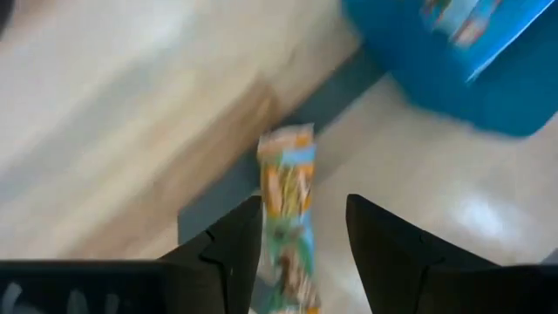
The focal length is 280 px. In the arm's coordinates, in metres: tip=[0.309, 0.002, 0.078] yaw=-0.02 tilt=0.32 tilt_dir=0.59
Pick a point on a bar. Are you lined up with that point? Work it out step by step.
Bar: pixel (288, 196)
Where the gripper would land: (269, 173)
Error right in the image ≈ 0.012 m
Error up in the image ≈ -0.016 m
Image right, in the arm's axes = (cos(yaw), sin(yaw)) = (cos(-0.02), sin(-0.02)) = (1.000, -0.020)
Image up, in the arm's axes = (-sin(yaw), cos(yaw)) = (0.020, 1.000)
Move = error right × image right + error up × image up = 0.012 × (1.000, -0.020) + (-0.016) × (0.020, 1.000) = (0.012, -0.016) m
Goal = tip + move = (0.309, 0.002) + (0.012, -0.016) = (0.321, -0.014) m
Distance to move = √(0.012² + (-0.016)²) = 0.02000 m
Lined up (within 0.02 m)? 0.02000 ≥ 0.02, so no
